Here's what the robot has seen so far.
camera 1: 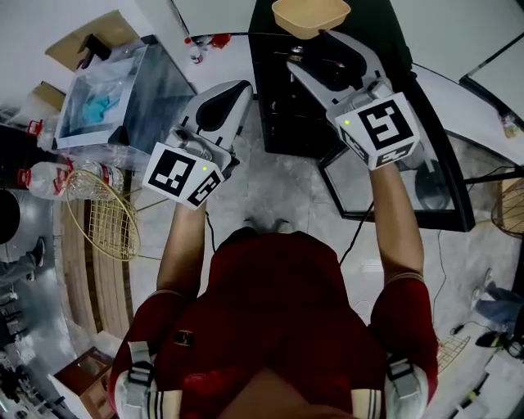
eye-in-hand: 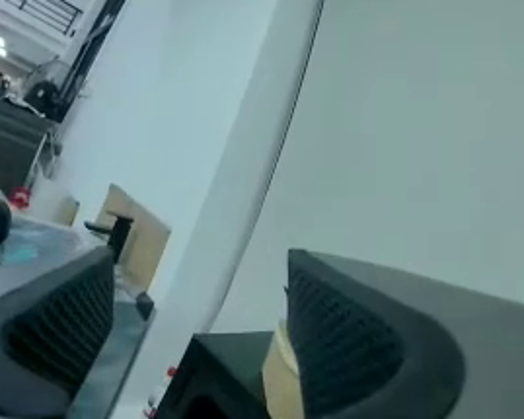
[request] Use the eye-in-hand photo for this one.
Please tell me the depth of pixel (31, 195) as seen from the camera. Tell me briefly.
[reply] 163 cm, roughly.
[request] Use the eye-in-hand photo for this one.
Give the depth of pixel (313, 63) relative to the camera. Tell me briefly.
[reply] Looks like 105 cm.
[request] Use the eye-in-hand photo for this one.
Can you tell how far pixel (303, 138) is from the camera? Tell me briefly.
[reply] Estimated at 103 cm.
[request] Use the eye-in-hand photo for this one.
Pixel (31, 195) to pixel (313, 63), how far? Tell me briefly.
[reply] Around 189 cm.
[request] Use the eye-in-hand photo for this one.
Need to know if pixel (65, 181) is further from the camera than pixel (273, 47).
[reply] yes
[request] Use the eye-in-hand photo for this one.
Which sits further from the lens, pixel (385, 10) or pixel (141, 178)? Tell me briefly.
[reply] Farther: pixel (141, 178)
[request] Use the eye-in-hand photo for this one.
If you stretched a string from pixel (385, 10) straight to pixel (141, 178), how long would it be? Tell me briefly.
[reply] ~117 cm
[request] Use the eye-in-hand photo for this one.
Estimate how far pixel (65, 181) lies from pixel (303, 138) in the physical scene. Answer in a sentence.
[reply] My estimate is 181 cm.
